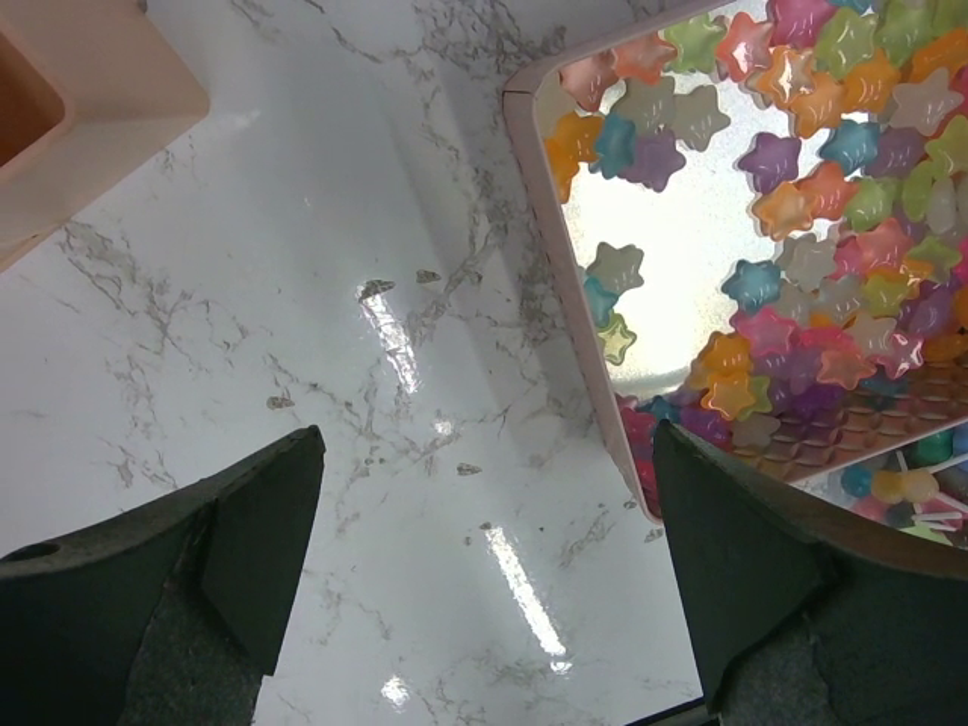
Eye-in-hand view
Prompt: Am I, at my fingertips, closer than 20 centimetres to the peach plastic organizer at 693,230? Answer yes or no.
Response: Yes.

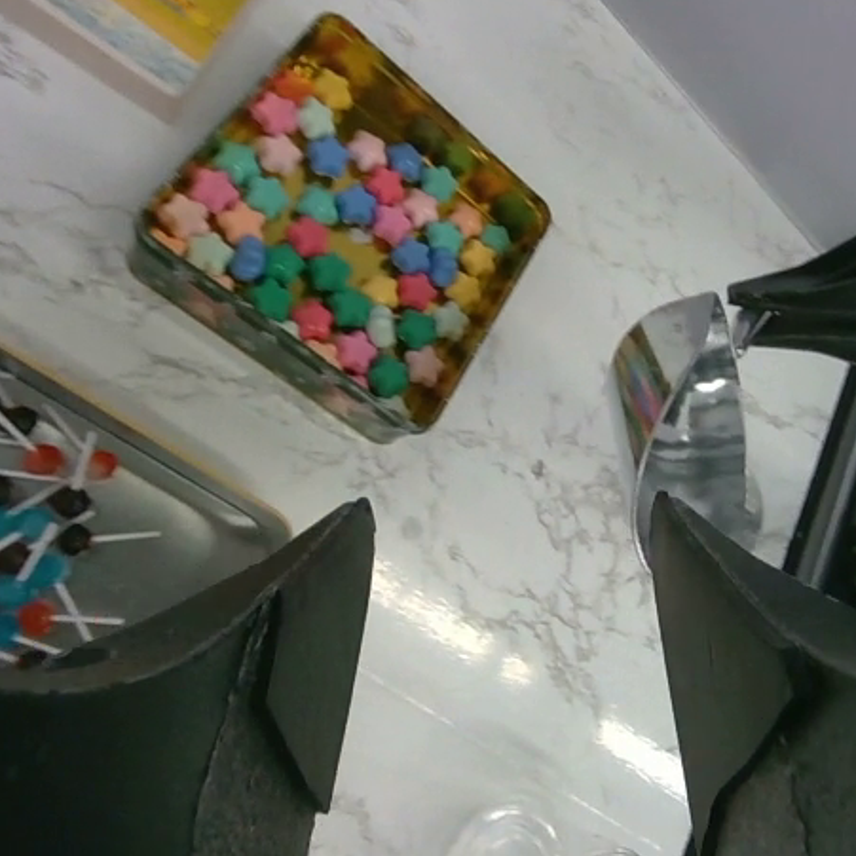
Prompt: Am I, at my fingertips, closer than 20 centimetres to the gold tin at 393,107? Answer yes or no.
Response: No.

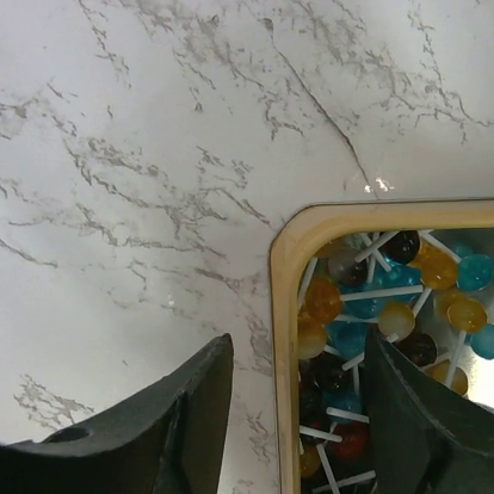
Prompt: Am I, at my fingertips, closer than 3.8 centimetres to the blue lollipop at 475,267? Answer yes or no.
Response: No.

